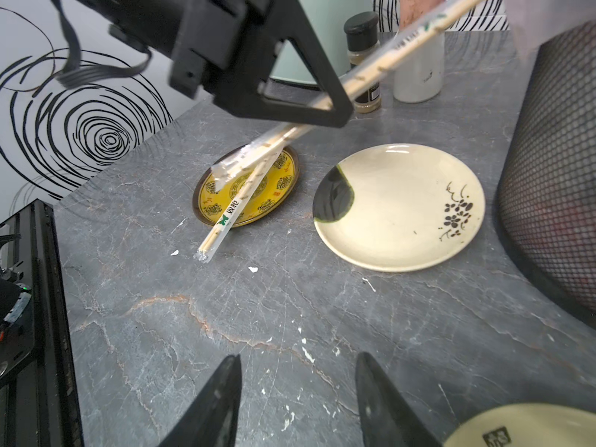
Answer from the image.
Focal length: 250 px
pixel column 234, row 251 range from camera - 28.3 centimetres
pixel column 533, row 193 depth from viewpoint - 15.3 centimetres
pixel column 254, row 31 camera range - 12.4 centimetres
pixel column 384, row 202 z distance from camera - 25.7 centimetres
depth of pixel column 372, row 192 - 26.9 centimetres
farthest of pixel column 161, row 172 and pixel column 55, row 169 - pixel column 55, row 169
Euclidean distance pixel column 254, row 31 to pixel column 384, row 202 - 18.6 centimetres
